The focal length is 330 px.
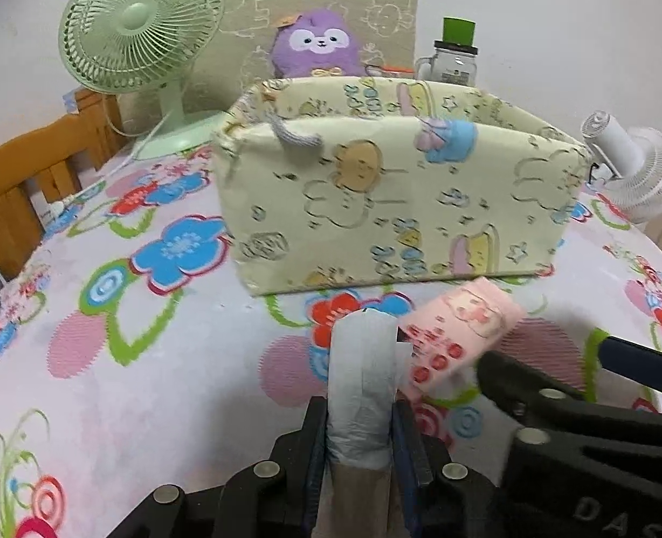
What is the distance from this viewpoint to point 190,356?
16.0cm

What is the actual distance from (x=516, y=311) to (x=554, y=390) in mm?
108

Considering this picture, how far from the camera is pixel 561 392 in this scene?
0.074 meters

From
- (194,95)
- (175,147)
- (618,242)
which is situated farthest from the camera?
(194,95)

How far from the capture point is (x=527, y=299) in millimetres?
183

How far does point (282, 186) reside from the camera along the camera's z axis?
136mm

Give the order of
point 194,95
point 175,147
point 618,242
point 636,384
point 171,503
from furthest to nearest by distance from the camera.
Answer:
point 194,95 → point 175,147 → point 618,242 → point 636,384 → point 171,503

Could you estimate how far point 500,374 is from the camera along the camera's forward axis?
104 millimetres

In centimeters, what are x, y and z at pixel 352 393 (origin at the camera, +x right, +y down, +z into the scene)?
(0.7, 4.2, 10.7)

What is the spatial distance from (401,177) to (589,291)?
0.568 feet

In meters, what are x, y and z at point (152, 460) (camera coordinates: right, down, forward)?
(-0.084, 0.082, 0.116)

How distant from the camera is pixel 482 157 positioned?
5.31 inches

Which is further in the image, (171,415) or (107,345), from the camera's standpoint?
(107,345)

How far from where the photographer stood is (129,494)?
102 millimetres

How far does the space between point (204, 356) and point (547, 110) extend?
860 mm

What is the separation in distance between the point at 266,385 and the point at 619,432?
0.141m

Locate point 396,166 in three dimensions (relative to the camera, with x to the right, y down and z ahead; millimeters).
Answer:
(27, -44, 135)

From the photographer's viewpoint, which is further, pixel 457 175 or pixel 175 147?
pixel 175 147

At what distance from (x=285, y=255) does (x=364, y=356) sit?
6.9 centimetres

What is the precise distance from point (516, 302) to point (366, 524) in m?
0.156

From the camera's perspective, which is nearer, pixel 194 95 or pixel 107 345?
pixel 107 345

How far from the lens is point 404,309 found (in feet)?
0.586

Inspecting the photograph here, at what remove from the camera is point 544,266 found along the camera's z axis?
0.188 metres
